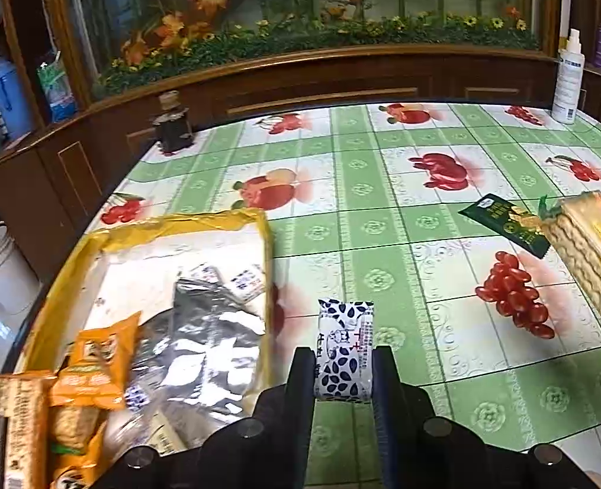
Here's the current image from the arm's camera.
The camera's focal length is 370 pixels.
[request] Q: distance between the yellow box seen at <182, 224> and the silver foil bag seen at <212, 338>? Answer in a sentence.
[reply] From the yellow box seen at <182, 224> to the silver foil bag seen at <212, 338> it is 0.147m.
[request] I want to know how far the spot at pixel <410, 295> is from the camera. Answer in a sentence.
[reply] From where the picture was taken, the spot at pixel <410, 295> is about 0.267m away.
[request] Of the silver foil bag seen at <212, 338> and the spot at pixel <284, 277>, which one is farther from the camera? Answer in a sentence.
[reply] Of the spot at pixel <284, 277> and the silver foil bag seen at <212, 338>, the more remote from the camera is the spot at pixel <284, 277>.
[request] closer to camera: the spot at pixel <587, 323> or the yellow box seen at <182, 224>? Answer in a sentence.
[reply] Depth-wise, of the spot at pixel <587, 323> and the yellow box seen at <182, 224>, the nearer is the spot at pixel <587, 323>.
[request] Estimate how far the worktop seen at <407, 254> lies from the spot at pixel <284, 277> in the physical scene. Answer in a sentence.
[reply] A straight line from the spot at pixel <284, 277> to the worktop seen at <407, 254> would be 0.105m long.
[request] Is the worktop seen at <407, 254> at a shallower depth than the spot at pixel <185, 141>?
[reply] yes
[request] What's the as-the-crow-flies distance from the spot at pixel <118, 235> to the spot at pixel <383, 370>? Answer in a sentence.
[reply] The Euclidean distance from the spot at pixel <118, 235> to the spot at pixel <383, 370> measures 0.302m.
